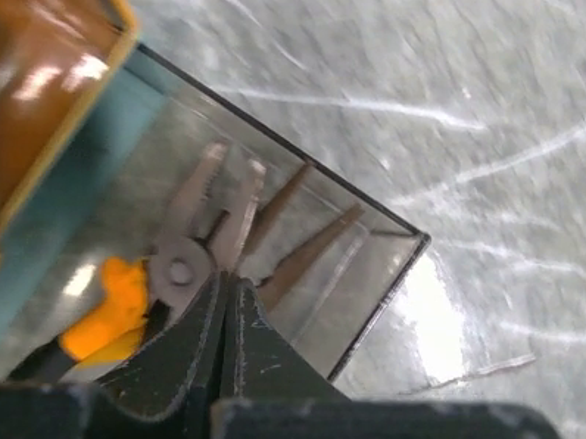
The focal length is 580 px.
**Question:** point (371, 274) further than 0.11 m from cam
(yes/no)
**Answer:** yes

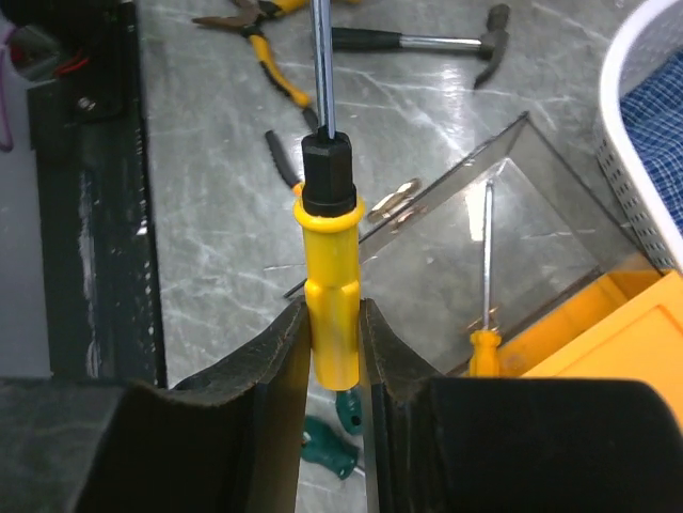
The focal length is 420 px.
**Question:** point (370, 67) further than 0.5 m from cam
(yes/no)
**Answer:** no

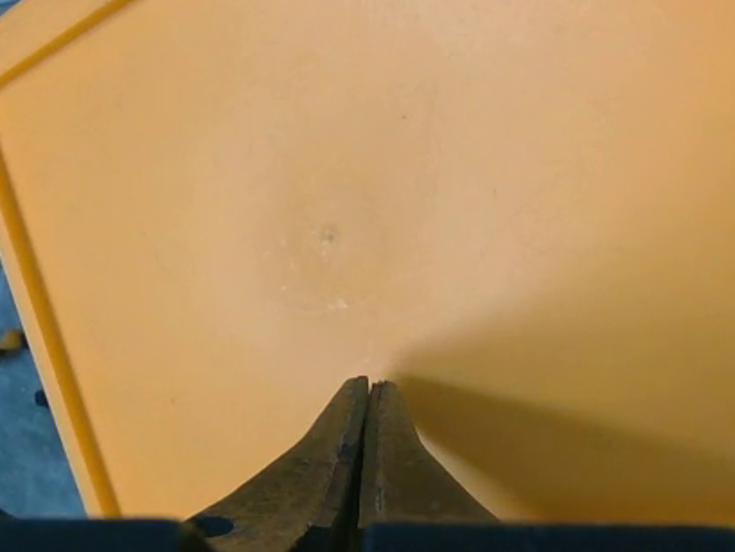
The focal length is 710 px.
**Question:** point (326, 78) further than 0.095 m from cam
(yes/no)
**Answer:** yes

